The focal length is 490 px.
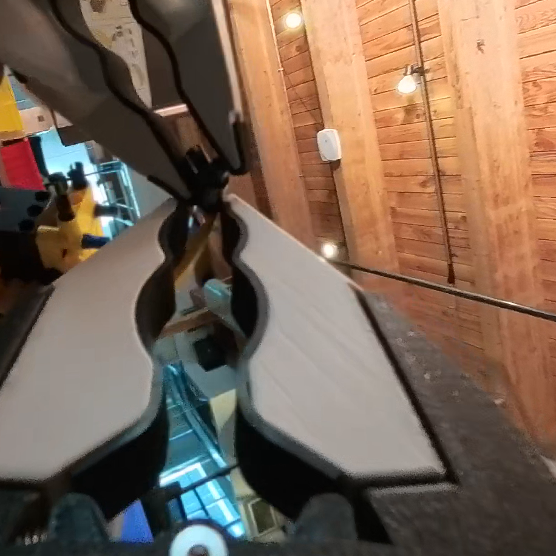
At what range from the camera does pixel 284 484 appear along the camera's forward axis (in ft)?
0.241

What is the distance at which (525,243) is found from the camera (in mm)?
3100

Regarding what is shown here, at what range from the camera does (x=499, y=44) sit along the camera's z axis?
273.8 centimetres

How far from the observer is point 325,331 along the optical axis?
0.090 meters

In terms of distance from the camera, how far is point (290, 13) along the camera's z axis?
412.1cm

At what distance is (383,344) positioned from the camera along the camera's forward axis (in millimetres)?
89

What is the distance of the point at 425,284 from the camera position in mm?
3082

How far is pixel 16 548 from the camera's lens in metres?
0.052
